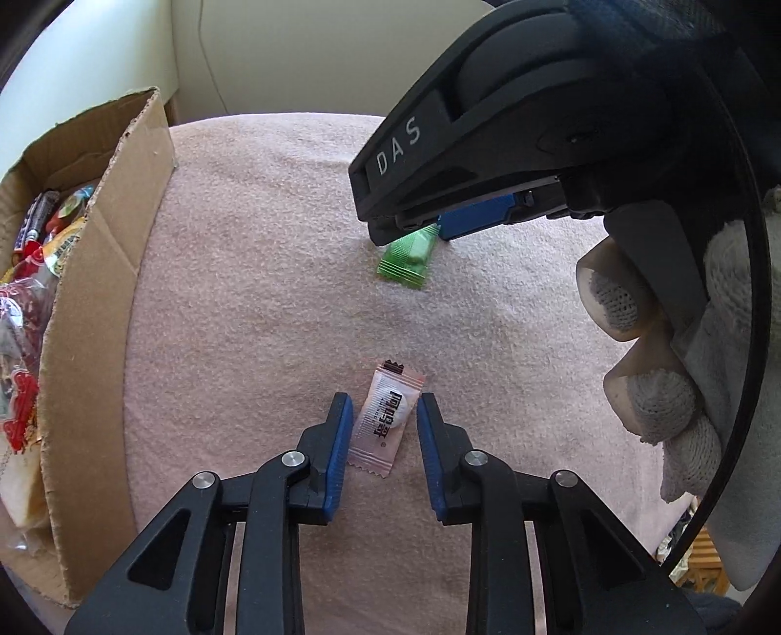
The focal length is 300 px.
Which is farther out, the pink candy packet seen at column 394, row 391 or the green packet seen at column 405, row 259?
The green packet.
